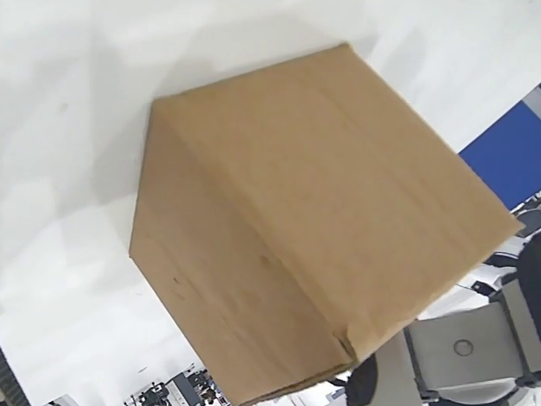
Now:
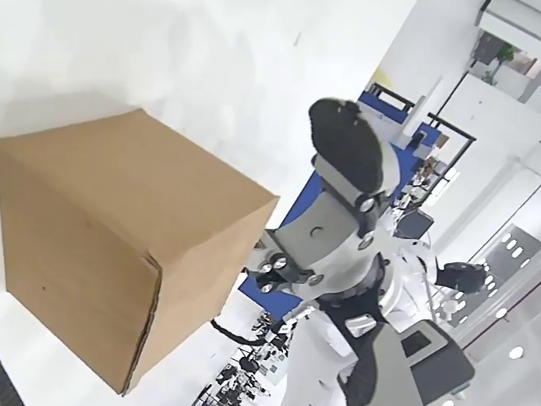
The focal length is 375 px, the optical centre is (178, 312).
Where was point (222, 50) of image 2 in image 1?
out of view
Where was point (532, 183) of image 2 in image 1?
out of view
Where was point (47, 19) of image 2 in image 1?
out of view
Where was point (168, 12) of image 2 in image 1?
out of view
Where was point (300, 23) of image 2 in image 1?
out of view
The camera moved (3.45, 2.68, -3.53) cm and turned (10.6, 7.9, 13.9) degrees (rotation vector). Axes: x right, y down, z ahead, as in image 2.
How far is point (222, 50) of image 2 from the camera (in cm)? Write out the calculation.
Same point in image 1: out of view, so can't triangulate
Depth by eye ~ 19.8 cm
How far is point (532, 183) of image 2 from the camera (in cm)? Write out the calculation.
Same point in image 1: out of view, so can't triangulate
Depth by eye ~ 624.7 cm
